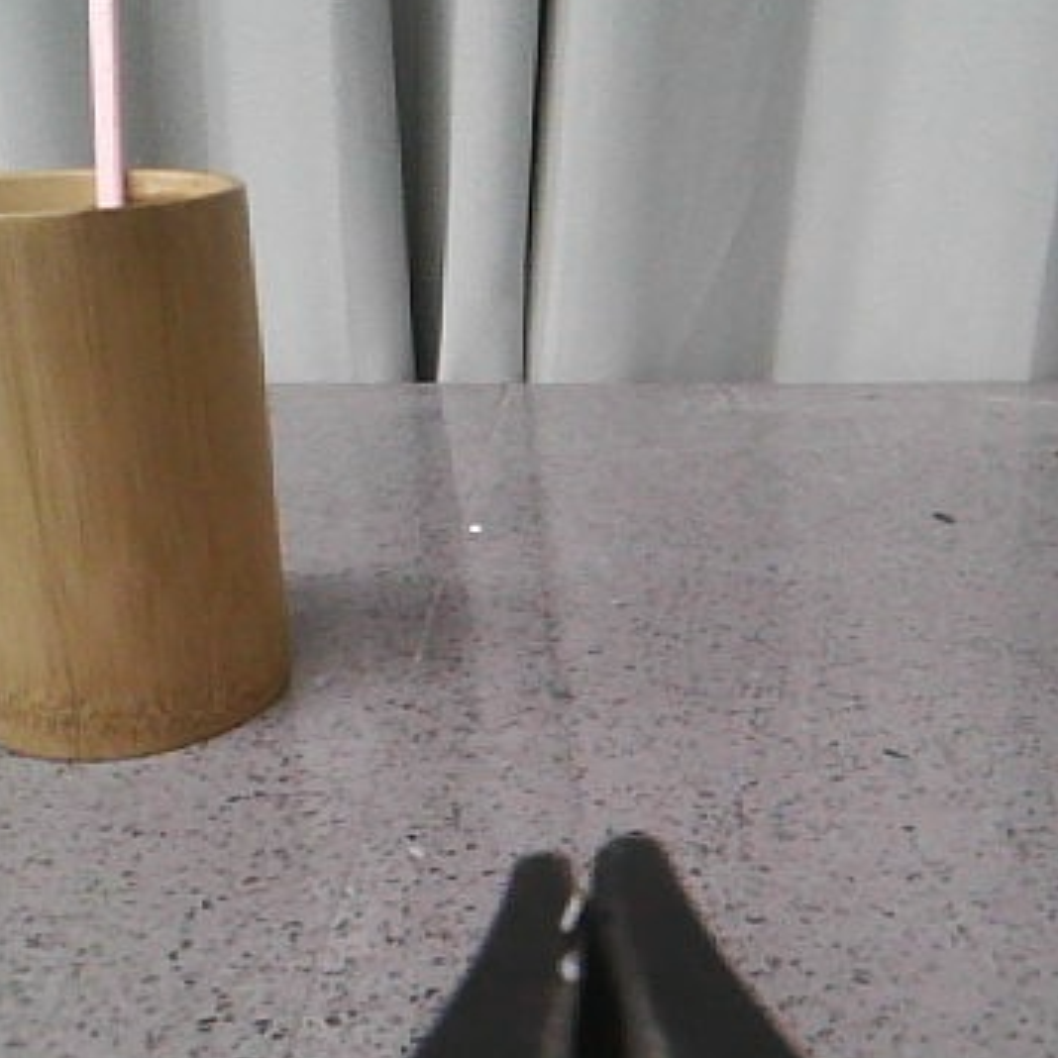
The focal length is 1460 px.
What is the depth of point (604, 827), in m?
0.318
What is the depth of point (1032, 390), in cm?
66.1
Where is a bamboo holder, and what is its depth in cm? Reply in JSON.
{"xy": [84, 361], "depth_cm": 31.1}
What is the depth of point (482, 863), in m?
0.305
